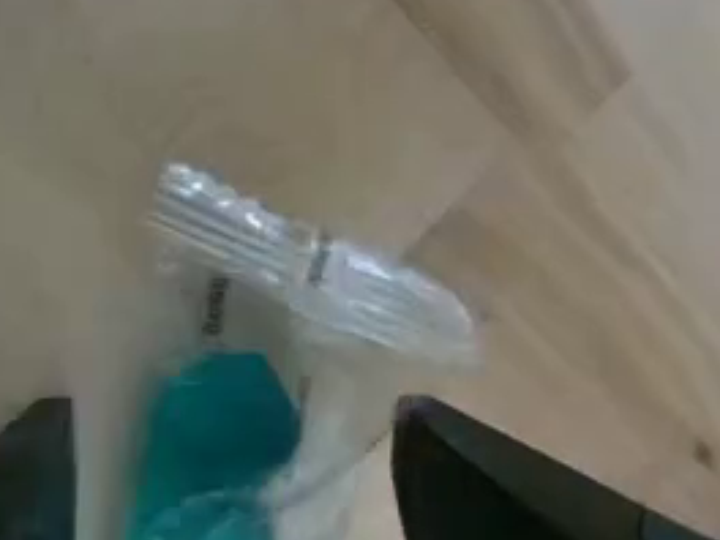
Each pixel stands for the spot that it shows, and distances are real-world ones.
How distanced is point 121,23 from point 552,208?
6.1 cm

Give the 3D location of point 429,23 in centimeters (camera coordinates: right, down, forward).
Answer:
(0.7, -2.8, 10.5)

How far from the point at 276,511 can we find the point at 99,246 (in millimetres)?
44

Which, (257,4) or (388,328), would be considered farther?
(388,328)

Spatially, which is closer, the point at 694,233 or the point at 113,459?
the point at 113,459

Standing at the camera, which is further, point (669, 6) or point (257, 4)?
point (669, 6)

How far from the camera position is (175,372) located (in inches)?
4.31

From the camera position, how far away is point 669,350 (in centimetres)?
14.1

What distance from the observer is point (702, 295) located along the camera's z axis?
139mm

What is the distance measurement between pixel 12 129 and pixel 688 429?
4.41 inches

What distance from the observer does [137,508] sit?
107mm

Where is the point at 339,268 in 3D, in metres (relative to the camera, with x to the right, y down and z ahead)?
(-0.003, 0.000, 0.113)

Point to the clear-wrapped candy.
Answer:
(222, 451)

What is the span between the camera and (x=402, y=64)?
10.6 centimetres

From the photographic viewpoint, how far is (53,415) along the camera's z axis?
95 mm

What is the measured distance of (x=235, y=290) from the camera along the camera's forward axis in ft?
0.357

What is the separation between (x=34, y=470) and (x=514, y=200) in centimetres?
7.0

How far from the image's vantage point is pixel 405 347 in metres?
0.122
